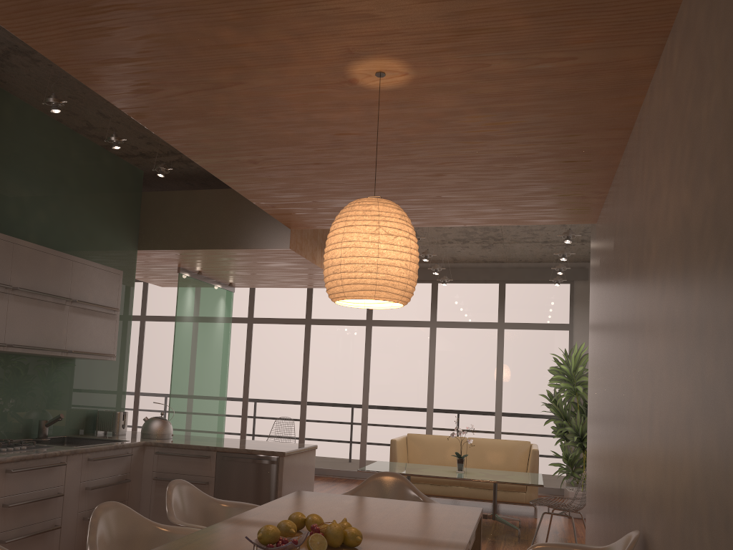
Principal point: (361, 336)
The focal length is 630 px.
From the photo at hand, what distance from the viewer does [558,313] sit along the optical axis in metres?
9.27

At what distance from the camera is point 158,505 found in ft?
16.3

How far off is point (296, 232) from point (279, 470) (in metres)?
2.24

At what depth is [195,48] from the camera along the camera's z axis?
8.74 feet

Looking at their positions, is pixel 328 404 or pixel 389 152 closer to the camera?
pixel 389 152

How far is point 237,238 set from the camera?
19.1 ft

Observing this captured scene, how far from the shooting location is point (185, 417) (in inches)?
278

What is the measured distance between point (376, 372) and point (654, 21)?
781cm

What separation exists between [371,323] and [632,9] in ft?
25.6

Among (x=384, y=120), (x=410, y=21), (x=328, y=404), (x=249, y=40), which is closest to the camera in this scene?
(x=410, y=21)

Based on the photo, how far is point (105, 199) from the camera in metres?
5.60

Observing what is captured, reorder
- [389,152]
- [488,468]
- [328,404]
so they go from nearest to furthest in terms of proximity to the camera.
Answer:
[389,152] → [488,468] → [328,404]

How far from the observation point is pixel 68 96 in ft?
15.0

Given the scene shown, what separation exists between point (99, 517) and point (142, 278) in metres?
5.57

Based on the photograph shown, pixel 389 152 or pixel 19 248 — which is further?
pixel 19 248

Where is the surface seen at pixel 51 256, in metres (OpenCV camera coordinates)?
(-2.19, -0.56, 4.46)

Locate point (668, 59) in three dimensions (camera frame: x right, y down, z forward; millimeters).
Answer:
(1168, -1054, 2409)

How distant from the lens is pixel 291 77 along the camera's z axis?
9.44 feet

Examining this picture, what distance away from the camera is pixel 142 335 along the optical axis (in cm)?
1101

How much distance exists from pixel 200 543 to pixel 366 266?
4.00ft

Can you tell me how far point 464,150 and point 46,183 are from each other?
330cm

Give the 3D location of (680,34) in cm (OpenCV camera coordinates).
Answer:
(112, -106, 221)

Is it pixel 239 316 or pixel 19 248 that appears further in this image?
pixel 239 316
